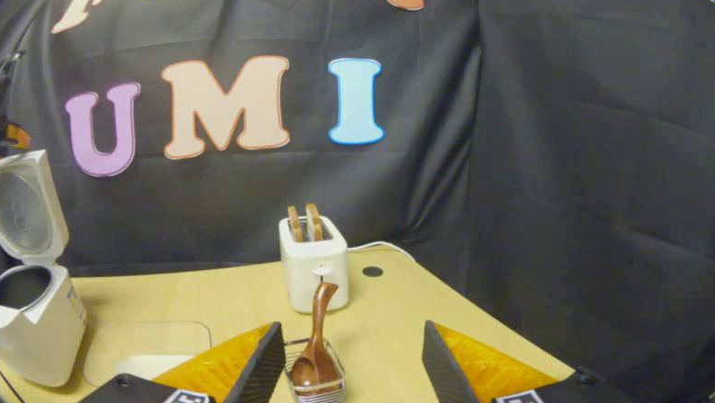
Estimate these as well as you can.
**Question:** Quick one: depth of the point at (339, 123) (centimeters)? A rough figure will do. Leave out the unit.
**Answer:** 85

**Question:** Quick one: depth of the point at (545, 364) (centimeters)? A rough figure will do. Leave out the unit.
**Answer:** 36

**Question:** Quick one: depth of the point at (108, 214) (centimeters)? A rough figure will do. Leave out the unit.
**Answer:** 65

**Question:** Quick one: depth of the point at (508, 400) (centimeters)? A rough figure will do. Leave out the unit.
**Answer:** 6

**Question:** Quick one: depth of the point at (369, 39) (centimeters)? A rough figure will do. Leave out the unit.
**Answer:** 83

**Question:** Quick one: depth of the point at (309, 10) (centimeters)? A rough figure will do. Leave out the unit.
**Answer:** 74

